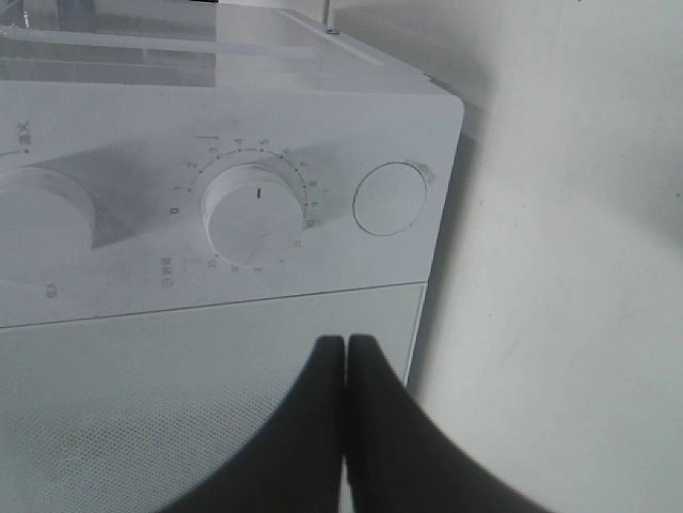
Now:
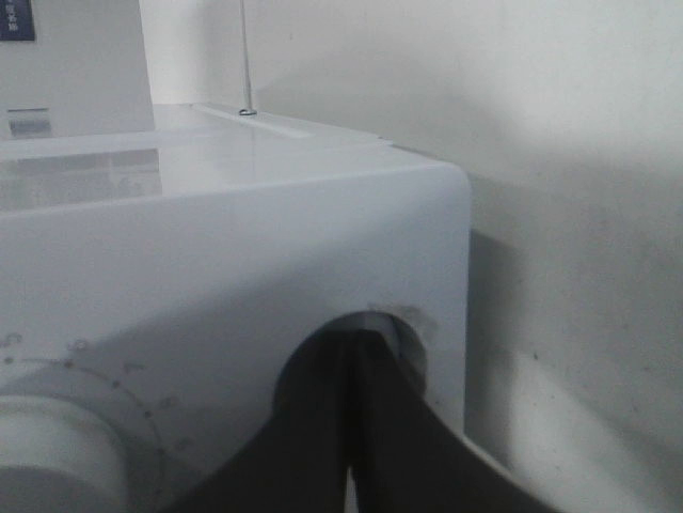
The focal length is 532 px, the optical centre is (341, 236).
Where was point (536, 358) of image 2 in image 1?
[481, 203]
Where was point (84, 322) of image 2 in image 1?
[291, 140]
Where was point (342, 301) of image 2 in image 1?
[392, 154]
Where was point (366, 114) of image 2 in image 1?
[415, 50]
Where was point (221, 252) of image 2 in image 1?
[347, 121]
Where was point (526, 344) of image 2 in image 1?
[477, 197]
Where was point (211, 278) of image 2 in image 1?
[341, 132]
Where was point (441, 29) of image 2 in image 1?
[469, 13]
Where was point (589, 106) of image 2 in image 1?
[526, 79]
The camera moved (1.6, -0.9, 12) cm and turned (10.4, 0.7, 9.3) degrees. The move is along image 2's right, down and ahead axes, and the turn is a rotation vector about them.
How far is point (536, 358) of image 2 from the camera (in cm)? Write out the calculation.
Same point in image 1: (481, 203)
Lens distortion: small
Without the rotation = (481, 203) rotated by (-10.4, -0.7, -9.3) degrees = (475, 278)
Disparity in y = 278 - 358 = -80 px
Pixels from centre = 278 - 236 = 42 px
Depth = (focal length * move down - pixels from centre * move ahead) / disparity = (532 * (-0.9) - 42 * 12) / (-80) = (-478.8 - 504) / (-80) = -982.8 / (-80) = 12.3 cm
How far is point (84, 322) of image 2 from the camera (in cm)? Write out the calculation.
Same point in image 1: (291, 140)
Lens distortion: small
Without the rotation = (291, 140) rotated by (-10.4, -0.7, -9.3) degrees = (278, 247)
Disparity in x = 278 - 84 = 194 px
Pixels from centre = 278 - 341 = -63 px
Depth = (focal length * move right - pixels from centre * move ahead) / disparity = (532 * 1.6 - (-63) * 12) / 194 = (851.2 - (-756)) / 194 = 1607.2 / 194 = 8.3 cm
